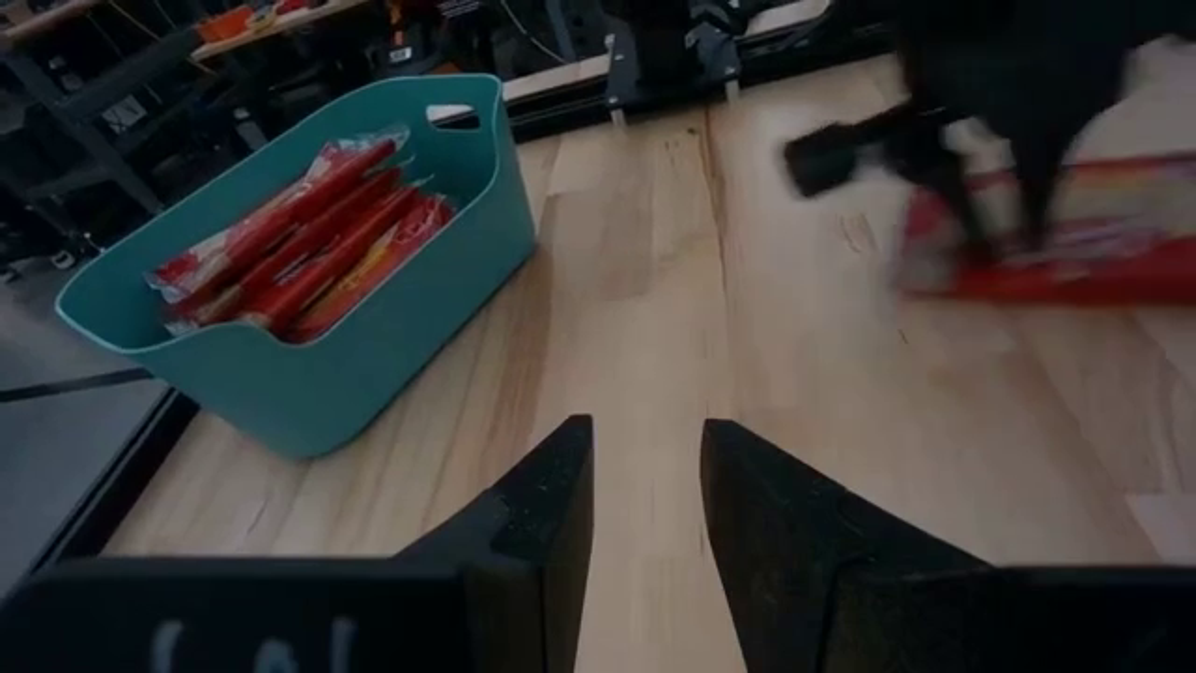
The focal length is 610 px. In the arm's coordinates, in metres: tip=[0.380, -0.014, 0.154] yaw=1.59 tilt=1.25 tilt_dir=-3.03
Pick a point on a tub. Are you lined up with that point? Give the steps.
Tub: pixel (355, 356)
Spot straight below the gripper: below the picture
Error right in the picture ≈ -0.183 m
Error up in the picture ≈ 0.191 m
Picture right, in the arm's axes = (cos(yaw), sin(yaw)) = (cos(1.59), sin(1.59)) = (-0.019, 1.000)
Picture up, in the arm's axes = (-sin(yaw), cos(yaw)) = (-1.000, -0.019)
Move = error right × picture right + error up × picture up = -0.183 × (-0.019, 1.000) + 0.191 × (-1.000, -0.019) = (-0.188, -0.187) m
New position = tip + move = (0.380, -0.014) + (-0.188, -0.187) = (0.192, -0.201) m
Length of the move = √((-0.188)² + (-0.187)²) = 0.265 m
Lined up (within 0.02 m)? 0.265 ≥ 0.02, so no
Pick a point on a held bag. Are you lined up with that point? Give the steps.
Held bag: pixel (1073, 236)
Spot straight below the gripper: below the picture
Error right in the picture ≈ 0.208 m
Error up in the picture ≈ 0.205 m
Picture right, in the arm's axes = (cos(yaw), sin(yaw)) = (cos(1.59), sin(1.59)) = (-0.019, 1.000)
Picture up, in the arm's axes = (-sin(yaw), cos(yaw)) = (-1.000, -0.019)
Move = error right × picture right + error up × picture up = 0.208 × (-0.019, 1.000) + 0.205 × (-1.000, -0.019) = (-0.209, 0.204) m
New position = tip + move = (0.380, -0.014) + (-0.209, 0.204) = (0.171, 0.190) m
Length of the move = √((-0.209)² + 0.204²) = 0.292 m
Lined up (within 0.02 m)? 0.292 ≥ 0.02, so no
